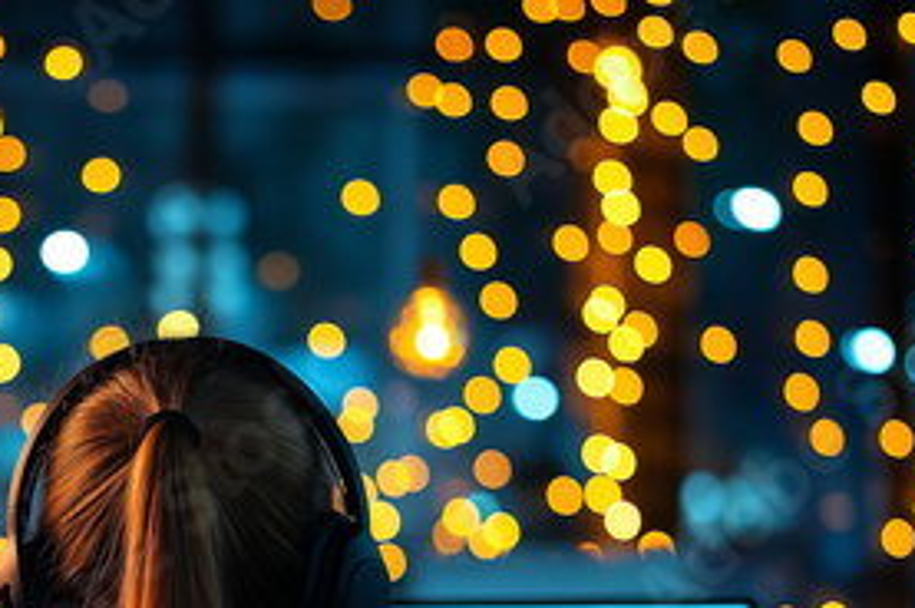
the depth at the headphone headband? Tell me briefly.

Depth: 1.29 m.

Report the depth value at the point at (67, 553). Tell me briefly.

I'd say 1.28 m.

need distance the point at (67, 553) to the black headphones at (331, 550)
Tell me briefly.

About 0.13 m, straight-line.

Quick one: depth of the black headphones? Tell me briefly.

That's 1.29 m.

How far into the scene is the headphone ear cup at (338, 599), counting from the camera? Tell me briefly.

Estimated at 1.29 m.

